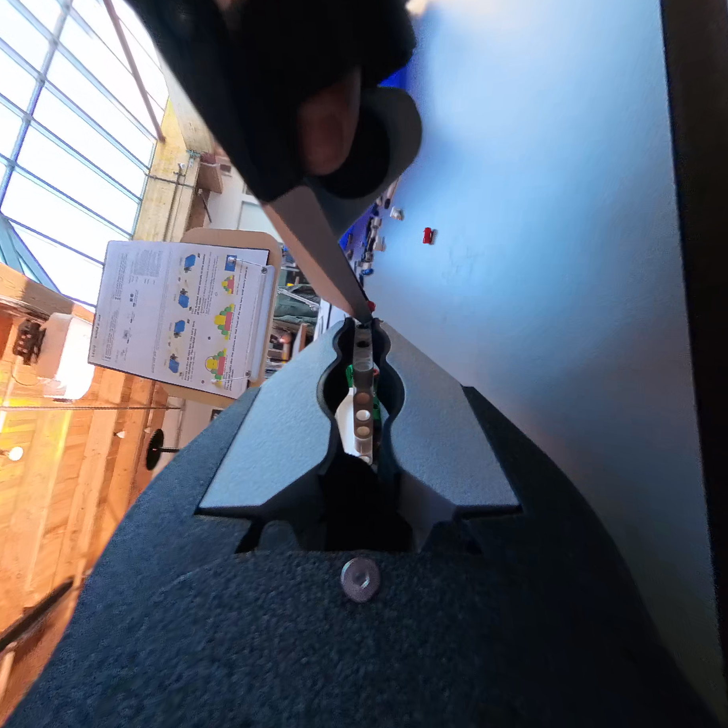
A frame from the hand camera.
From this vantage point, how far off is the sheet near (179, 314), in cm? approximately 64.5 centimeters
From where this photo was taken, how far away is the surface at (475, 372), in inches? approximately 5.8 inches
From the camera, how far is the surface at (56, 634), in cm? approximately 447.0 centimeters
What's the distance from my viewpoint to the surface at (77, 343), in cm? approximately 293.2 centimeters
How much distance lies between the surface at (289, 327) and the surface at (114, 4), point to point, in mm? approximately 5315 millimeters
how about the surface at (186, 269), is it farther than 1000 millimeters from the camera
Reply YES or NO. NO
